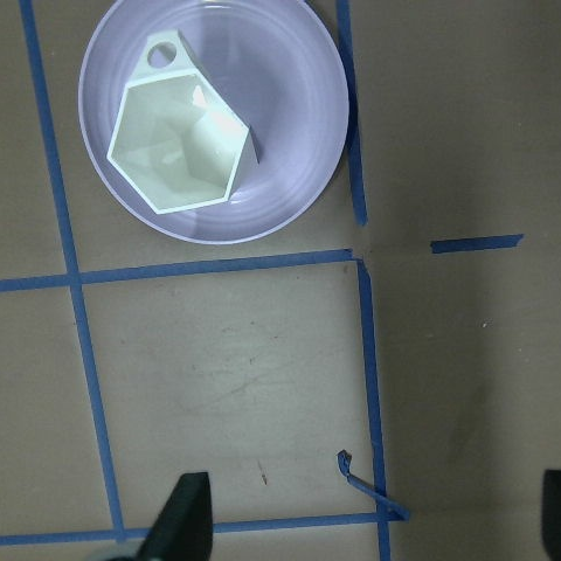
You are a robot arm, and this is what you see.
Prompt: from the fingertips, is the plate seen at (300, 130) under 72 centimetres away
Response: Yes

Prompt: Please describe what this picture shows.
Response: A pale green, hollow, angular cup with a looped tab sits on a light purple round dish, on a brownish surface marked with blue tape, with dark gripper parts at the bottom edge.

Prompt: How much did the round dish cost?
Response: The photo can't tell me its price.

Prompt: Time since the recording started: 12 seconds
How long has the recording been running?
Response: 12 seconds

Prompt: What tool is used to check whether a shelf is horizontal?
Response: A spirit level

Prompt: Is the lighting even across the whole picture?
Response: No, the right side is darker and more shadowed than the left.

